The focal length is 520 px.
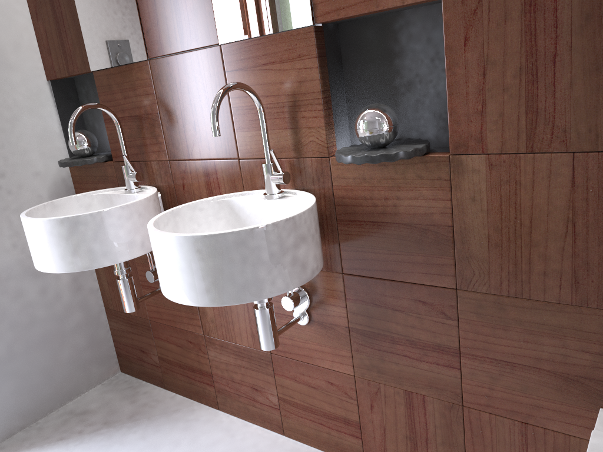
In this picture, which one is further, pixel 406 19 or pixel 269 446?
pixel 269 446

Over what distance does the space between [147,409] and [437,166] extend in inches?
59.6

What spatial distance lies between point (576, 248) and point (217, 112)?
825 millimetres

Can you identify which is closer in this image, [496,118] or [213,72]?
[496,118]

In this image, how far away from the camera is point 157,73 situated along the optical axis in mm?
1616

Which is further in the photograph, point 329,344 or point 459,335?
point 329,344

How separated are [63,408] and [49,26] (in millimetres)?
1483

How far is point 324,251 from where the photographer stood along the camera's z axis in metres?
1.43

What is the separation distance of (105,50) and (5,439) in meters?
1.48

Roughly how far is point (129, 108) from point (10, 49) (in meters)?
0.56

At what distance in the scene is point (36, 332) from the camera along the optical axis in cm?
203

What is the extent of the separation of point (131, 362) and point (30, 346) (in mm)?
411

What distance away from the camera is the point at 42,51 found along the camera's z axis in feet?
6.42

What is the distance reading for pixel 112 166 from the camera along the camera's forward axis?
6.26ft

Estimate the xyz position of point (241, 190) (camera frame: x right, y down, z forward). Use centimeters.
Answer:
(-18, -10, 155)

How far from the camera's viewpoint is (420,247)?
4.09 feet

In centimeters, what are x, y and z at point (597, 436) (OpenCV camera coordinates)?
(56, 40, 99)

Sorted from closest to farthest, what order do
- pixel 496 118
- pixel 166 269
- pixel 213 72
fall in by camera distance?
pixel 496 118, pixel 166 269, pixel 213 72

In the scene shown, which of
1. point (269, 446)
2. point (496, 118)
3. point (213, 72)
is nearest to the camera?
point (496, 118)

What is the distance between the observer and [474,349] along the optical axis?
4.07ft

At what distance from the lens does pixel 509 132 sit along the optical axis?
1049 mm

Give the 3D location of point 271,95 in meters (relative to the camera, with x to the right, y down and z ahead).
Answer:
(-0.08, -0.34, 1.38)

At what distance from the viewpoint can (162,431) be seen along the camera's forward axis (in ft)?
6.20
